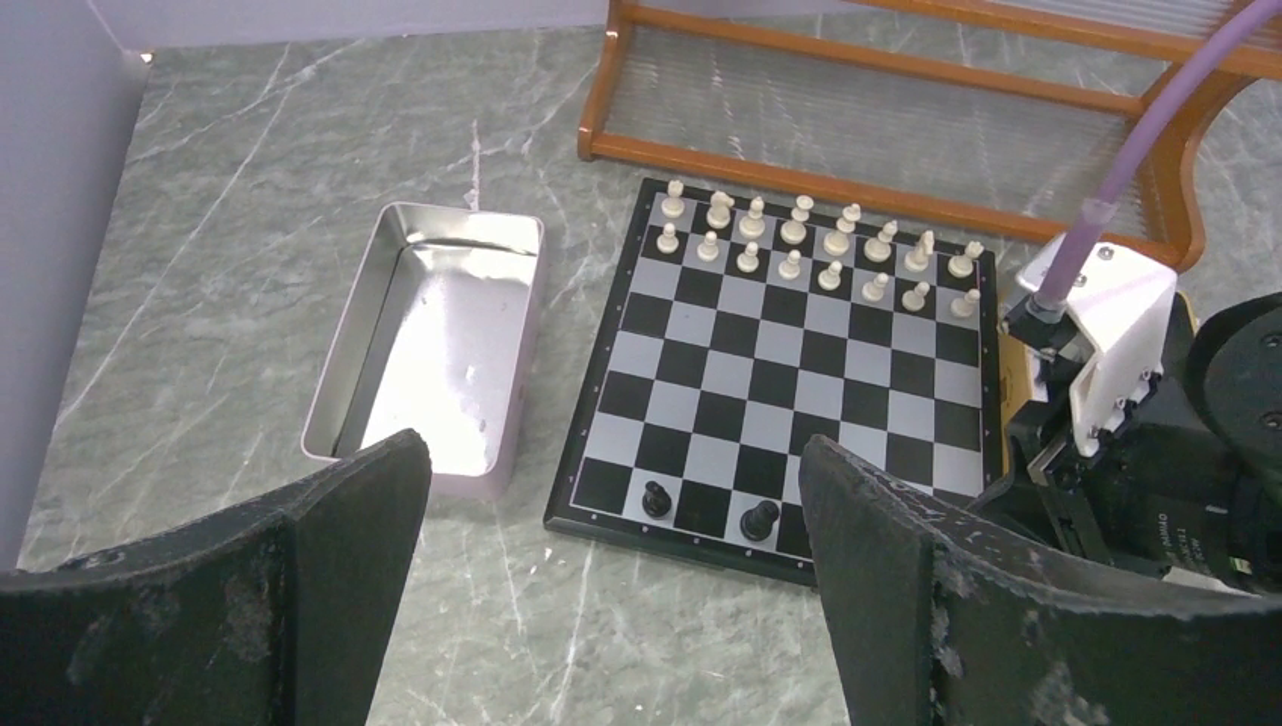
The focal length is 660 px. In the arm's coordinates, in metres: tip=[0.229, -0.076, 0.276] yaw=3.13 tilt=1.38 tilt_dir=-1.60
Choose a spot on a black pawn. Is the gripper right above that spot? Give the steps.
Black pawn: at (759, 521)
Where the gripper would land: (599, 612)
Error right in the image ~ 0.089 m
Error up in the image ~ 0.045 m
Image right, in the arm's axes = (cos(yaw), sin(yaw)) = (cos(3.13), sin(3.13)) = (-1.000, 0.012)
Image up, in the arm's axes = (-sin(yaw), cos(yaw)) = (-0.012, -1.000)
Move = error right * image right + error up * image up = 0.089 * (-1.000, 0.012) + 0.045 * (-0.012, -1.000) = (-0.090, -0.044) m
New position = tip + move = (0.229, -0.076) + (-0.090, -0.044) = (0.139, -0.120) m
Length of the move = sqrt((-0.090)**2 + (-0.044)**2) = 0.100 m
Lined up (within 0.02 m)? 0.100 >= 0.02, so no
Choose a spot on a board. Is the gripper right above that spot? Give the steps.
Board: at (746, 362)
Where the gripper would land: (599, 612)
Error right in the image ~ 0.094 m
Error up in the image ~ 0.161 m
Image right, in the arm's axes = (cos(yaw), sin(yaw)) = (cos(3.13), sin(3.13)) = (-1.000, 0.012)
Image up, in the arm's axes = (-sin(yaw), cos(yaw)) = (-0.012, -1.000)
Move = error right * image right + error up * image up = 0.094 * (-1.000, 0.012) + 0.161 * (-0.012, -1.000) = (-0.096, -0.160) m
New position = tip + move = (0.229, -0.076) + (-0.096, -0.160) = (0.133, -0.236) m
Length of the move = sqrt((-0.096)**2 + (-0.160)**2) = 0.187 m
Lined up (within 0.02 m)? 0.187 >= 0.02, so no
